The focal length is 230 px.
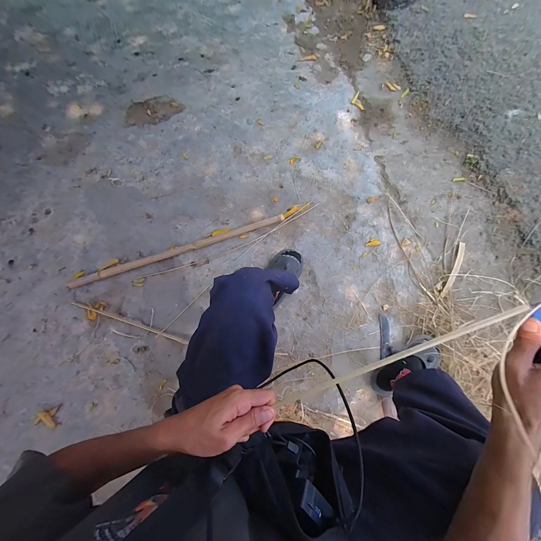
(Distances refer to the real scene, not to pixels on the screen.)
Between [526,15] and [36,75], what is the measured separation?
8.887 feet

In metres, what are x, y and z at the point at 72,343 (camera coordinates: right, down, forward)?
(-0.802, 0.294, 0.935)

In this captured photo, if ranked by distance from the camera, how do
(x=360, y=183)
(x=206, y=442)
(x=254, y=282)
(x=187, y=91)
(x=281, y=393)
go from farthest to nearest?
1. (x=187, y=91)
2. (x=360, y=183)
3. (x=281, y=393)
4. (x=254, y=282)
5. (x=206, y=442)

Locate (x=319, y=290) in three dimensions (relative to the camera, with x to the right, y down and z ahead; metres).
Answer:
(0.203, 0.083, 0.961)

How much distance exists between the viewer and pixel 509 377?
28.9 centimetres

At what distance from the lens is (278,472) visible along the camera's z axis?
328mm

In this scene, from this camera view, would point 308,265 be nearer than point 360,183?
Yes

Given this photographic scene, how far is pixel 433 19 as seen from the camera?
1278 mm

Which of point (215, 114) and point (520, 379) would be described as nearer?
point (520, 379)

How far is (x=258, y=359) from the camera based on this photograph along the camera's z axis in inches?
17.39

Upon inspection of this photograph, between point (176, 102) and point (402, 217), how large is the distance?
4.204 feet

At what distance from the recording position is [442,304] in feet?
3.08

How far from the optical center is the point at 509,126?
1.08 m

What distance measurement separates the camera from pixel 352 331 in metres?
0.92

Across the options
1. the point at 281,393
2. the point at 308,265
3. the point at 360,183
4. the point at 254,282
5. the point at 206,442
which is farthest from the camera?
the point at 360,183

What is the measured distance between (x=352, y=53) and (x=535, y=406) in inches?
70.58

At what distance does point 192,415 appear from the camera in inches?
11.86

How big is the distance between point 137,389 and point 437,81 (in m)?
2.00

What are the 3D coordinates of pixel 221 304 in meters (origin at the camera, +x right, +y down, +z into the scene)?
(-0.085, 0.058, 0.399)

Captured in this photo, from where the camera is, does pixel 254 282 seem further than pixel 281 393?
No

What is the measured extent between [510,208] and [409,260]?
499 millimetres

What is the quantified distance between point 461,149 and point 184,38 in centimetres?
164.7

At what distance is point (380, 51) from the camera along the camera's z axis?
4.333 feet
